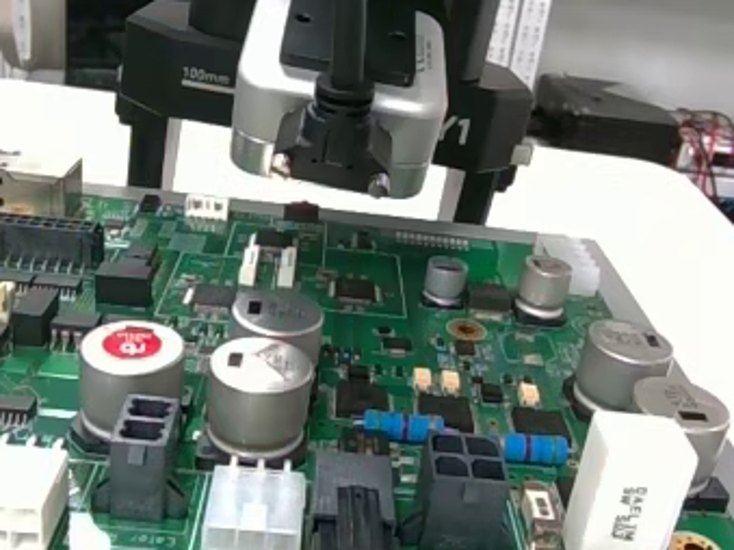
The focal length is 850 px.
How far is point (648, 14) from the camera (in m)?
2.632
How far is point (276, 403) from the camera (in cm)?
13.8
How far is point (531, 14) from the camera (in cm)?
230.3
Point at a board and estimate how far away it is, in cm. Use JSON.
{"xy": [397, 265], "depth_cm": 22.8}
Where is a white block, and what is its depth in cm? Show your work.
Position in the image: (626, 496)
Opposite edges: (574, 485), (678, 514)
Apparent span = √((678 - 574)² + (514 - 485)²) = 108 px
Physical span ≈ 1.5 cm
Depth = focal length × physical span / apparent span = 850 × 1.5 / 108 = 11.8 cm
